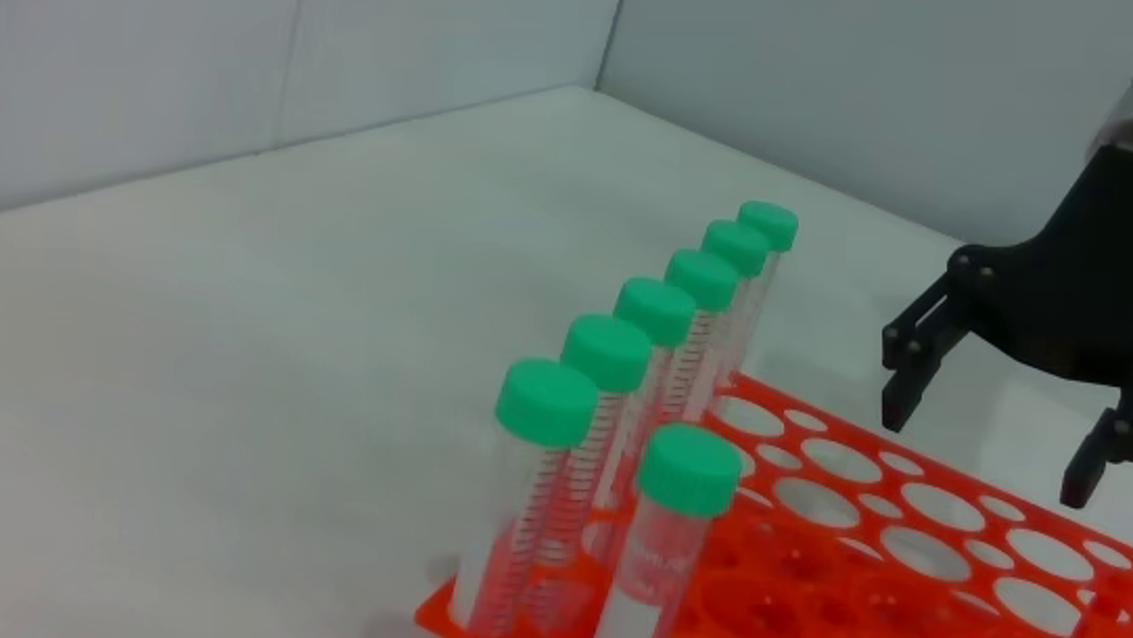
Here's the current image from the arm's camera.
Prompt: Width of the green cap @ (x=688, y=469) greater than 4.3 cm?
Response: No

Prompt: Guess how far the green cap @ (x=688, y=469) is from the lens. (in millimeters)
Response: 258 mm

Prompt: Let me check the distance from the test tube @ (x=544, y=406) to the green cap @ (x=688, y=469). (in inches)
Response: 1.3 in

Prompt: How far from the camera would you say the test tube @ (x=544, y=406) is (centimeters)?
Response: 26.6 cm

